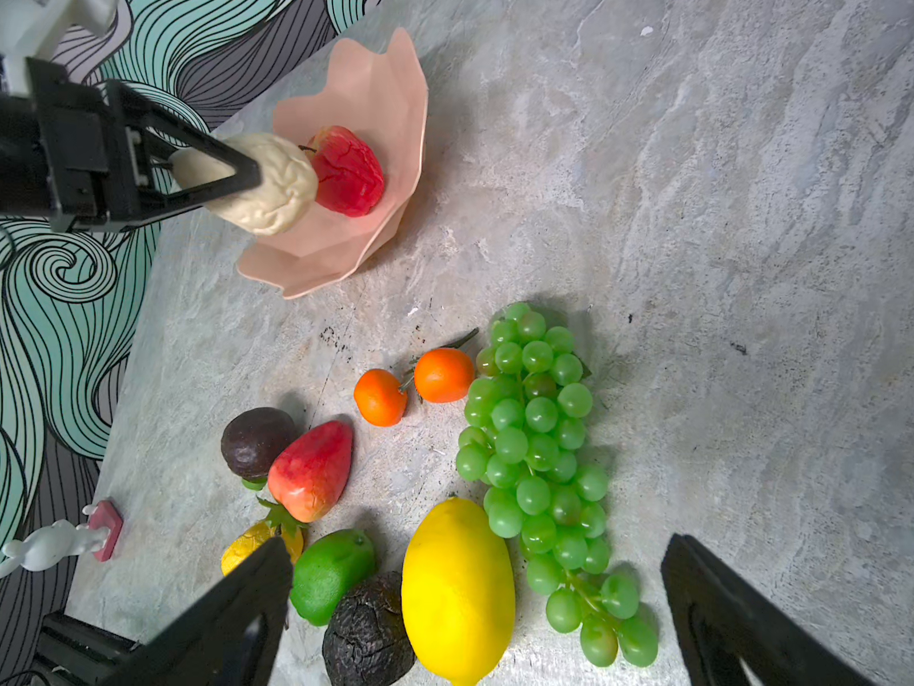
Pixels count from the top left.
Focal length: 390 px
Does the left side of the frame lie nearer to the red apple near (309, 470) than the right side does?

yes

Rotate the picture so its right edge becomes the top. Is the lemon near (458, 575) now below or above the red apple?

above

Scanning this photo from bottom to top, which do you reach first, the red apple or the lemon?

the lemon

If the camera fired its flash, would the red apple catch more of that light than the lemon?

no

